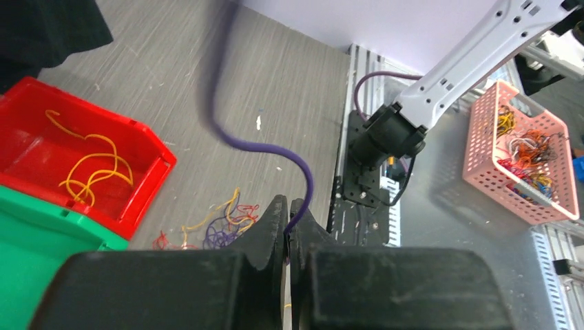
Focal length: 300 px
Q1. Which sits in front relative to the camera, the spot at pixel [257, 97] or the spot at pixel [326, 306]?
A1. the spot at pixel [326, 306]

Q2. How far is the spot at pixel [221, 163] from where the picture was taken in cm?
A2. 45.4 cm

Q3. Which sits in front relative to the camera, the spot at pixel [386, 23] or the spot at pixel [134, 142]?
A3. the spot at pixel [134, 142]

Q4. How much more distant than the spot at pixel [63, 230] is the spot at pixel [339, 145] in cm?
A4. 22.7 cm

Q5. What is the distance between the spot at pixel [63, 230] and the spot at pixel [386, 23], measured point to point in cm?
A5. 68.6 cm

